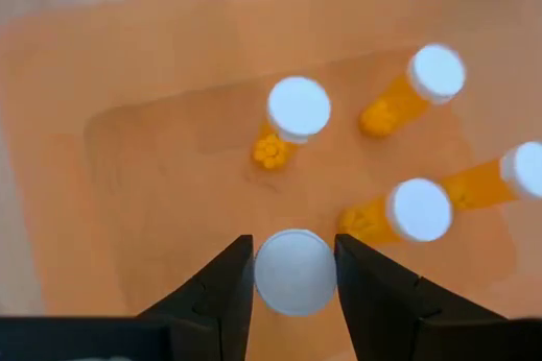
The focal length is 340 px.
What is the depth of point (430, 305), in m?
0.06
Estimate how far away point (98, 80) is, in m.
0.19
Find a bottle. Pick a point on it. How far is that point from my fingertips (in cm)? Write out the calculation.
Where the fingertips would meet: pixel (292, 247), depth ≈ 10.9 cm
Bottle: pixel (430, 82), depth ≈ 15.4 cm
Forward = object depth - fingertip depth = 15.4 - 10.9 = 4.5 cm
Right of the fingertips ≈ 6.8 cm
Down from the fingertips ≈ -6.7 cm
Total distance = sqrt(forward^2 + right^2 + down^2) = sqrt(4.5^2 + 6.8^2 + (-6.7)^2) = 10.6 cm
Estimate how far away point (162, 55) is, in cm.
20.3
